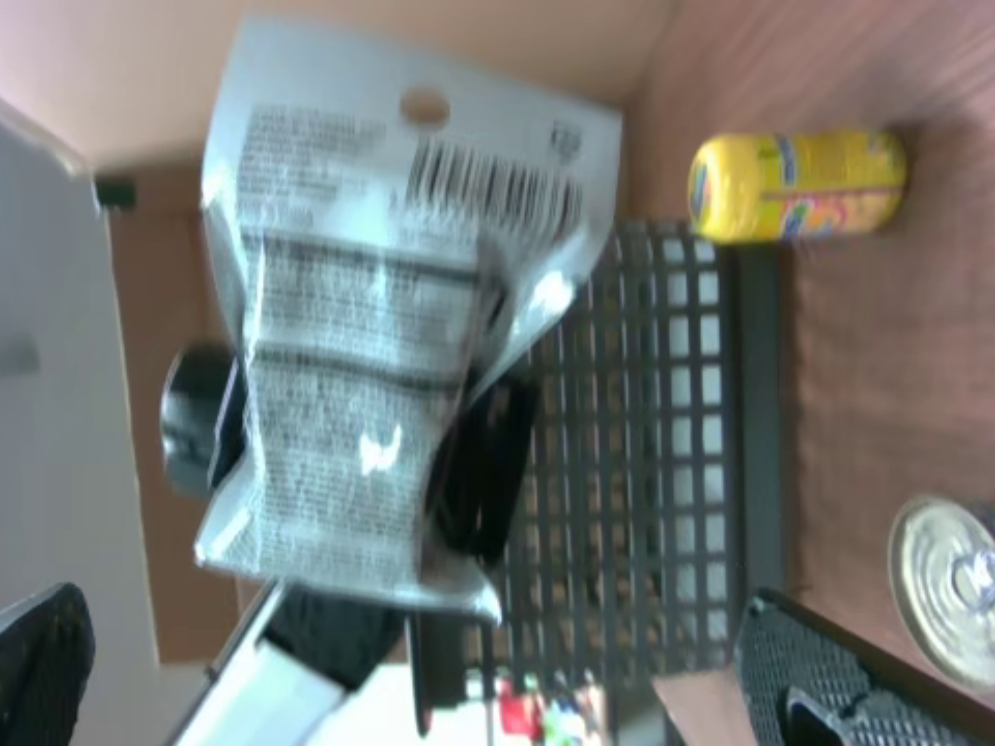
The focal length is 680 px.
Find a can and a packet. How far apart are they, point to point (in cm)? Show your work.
Can: pixel (778, 185), depth ≈ 33.8 cm
Packet: pixel (409, 177), depth ≈ 12.1 cm
Gap in the image plane ≈ 19.4 cm
Depth gap = 33.8 − 12.1 = 21.7 cm
Distance = √(gap in the image plane² + depth gap²) = √(19.4² + 21.7²) = 29.1 cm
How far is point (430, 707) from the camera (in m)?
0.483
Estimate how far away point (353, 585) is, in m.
0.152
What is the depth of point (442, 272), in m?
0.123
